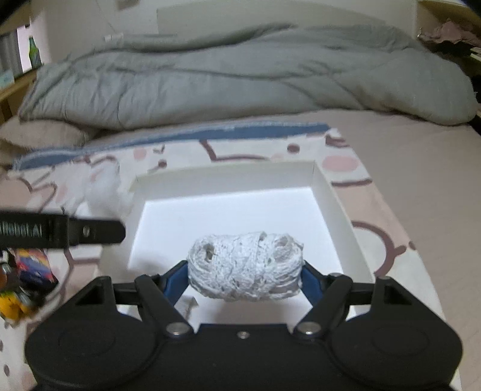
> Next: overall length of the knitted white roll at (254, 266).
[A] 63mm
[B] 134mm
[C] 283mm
A
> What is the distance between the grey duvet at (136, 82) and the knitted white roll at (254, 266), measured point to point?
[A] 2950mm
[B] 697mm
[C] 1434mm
B
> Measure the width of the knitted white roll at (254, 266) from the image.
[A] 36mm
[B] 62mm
A
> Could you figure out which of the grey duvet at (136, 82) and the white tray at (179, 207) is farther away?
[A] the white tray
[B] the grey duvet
B
